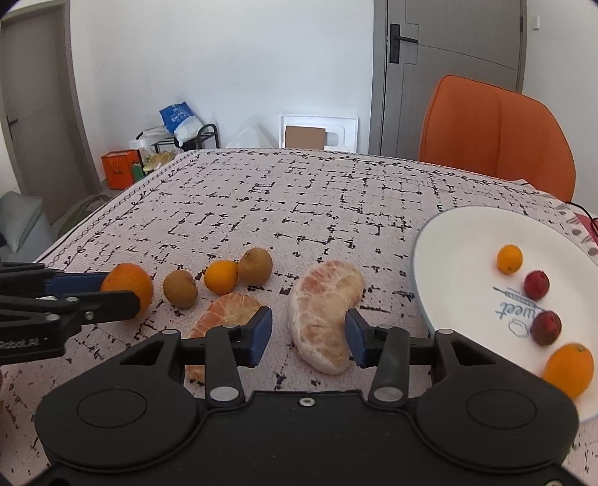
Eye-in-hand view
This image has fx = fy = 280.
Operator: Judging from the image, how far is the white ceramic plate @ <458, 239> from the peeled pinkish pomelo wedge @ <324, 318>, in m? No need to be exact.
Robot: 0.14 m.
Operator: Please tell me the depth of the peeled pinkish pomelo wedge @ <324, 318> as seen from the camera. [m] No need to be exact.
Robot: 0.15 m.
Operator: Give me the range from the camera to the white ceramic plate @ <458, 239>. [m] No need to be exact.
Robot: 0.21 m.
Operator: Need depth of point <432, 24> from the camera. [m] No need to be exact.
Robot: 1.01 m.
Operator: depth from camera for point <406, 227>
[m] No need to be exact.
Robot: 0.26 m.
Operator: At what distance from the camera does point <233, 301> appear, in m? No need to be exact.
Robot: 0.17 m.
